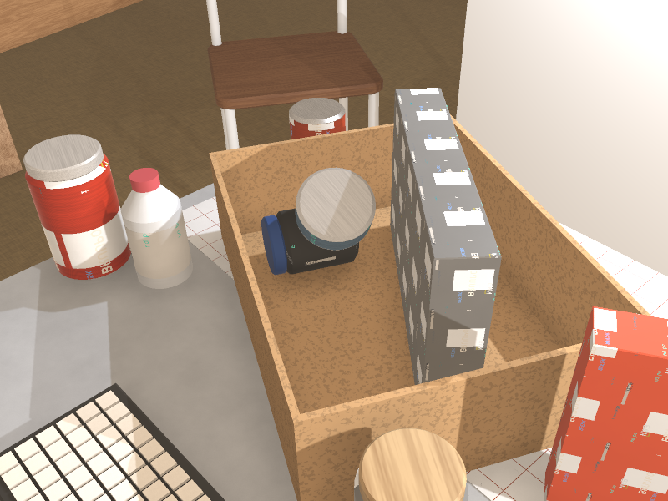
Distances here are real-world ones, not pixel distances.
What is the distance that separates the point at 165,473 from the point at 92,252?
0.982 feet

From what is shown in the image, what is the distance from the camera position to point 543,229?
66.1cm

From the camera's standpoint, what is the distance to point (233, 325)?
716 millimetres

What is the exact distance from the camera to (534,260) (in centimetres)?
68.9

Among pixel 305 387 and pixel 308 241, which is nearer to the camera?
pixel 305 387

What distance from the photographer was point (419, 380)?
601 millimetres

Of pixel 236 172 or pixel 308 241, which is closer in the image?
pixel 308 241

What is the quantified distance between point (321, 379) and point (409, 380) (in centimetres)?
8.5

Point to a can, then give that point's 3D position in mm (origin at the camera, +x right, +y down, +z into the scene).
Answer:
(335,208), at (1, -44, 705)

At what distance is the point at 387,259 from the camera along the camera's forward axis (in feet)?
2.60

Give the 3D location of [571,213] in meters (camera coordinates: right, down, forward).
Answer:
(0.435, -0.068, 1.228)

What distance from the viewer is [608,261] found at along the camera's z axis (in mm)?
785

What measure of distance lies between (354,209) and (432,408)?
26.8cm

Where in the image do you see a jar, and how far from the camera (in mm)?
(78,206), 716 mm

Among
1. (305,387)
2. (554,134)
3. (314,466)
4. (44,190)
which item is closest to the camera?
(314,466)

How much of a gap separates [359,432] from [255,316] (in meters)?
0.16

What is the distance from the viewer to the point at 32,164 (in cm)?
70.0

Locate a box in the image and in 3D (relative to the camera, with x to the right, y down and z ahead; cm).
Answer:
(439, 240), at (8.1, -0.7, 51.3)

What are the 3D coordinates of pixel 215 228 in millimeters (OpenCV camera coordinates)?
(-152, -28, 857)

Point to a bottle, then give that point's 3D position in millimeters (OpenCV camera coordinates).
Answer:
[156, 232], at (-190, -19, 719)

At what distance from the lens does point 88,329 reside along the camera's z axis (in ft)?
2.35
